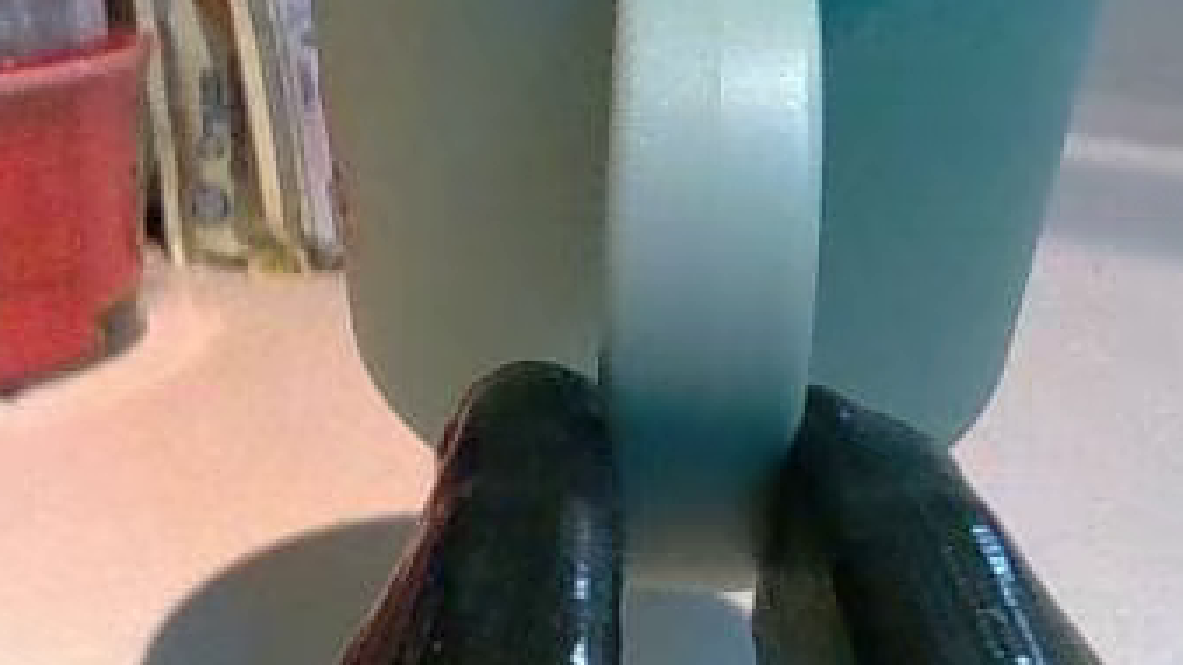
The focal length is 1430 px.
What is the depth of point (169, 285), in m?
0.460
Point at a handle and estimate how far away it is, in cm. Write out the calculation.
Pixel: (715, 57)
Endpoints: (605, 235), (815, 239)
Apparent size = sqrt((815 - 605)^2 + (239 - 235)^2) = 210 px
Actual size ≈ 1.3 cm
Distance = focal length * actual size / apparent size = 1430 * 1.3 / 210 = 8.9 cm
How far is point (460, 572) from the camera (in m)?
0.074
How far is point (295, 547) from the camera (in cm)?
28.6
